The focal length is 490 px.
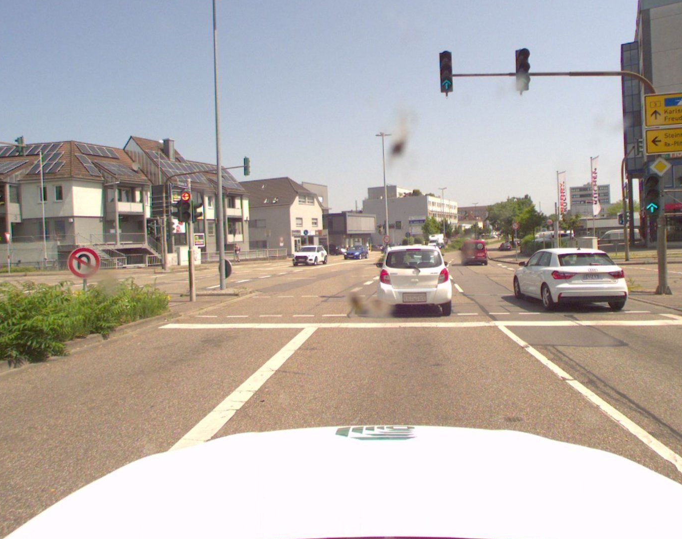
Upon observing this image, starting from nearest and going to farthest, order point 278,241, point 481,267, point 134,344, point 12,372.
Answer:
point 12,372 < point 134,344 < point 481,267 < point 278,241

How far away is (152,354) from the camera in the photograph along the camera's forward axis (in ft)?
24.3

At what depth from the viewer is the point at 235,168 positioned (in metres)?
31.8

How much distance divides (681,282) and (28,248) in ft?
149

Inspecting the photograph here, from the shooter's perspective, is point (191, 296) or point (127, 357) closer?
point (127, 357)

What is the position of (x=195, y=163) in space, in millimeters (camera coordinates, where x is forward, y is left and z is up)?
(59917, 17638, 12858)

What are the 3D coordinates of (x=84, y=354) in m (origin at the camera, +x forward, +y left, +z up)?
(7.58, 3.80, -1.23)

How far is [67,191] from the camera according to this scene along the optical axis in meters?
42.2

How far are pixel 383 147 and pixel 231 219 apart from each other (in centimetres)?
2817

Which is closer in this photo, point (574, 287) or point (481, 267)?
point (574, 287)

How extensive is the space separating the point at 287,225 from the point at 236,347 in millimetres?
65736

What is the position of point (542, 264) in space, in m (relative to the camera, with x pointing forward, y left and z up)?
(11.46, -4.87, 0.12)

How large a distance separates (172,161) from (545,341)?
5111 centimetres

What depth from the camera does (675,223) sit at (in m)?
39.0

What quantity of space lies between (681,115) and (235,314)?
1289cm

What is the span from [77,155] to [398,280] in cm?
4412

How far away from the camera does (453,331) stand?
8.50 metres

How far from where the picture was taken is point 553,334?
788 cm

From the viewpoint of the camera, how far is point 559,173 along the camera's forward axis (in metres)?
39.8

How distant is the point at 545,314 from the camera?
1019 centimetres

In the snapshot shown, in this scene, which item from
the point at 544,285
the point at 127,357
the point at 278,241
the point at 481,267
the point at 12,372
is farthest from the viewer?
the point at 278,241

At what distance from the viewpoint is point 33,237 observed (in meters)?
41.7

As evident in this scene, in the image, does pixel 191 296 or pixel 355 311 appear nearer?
pixel 355 311
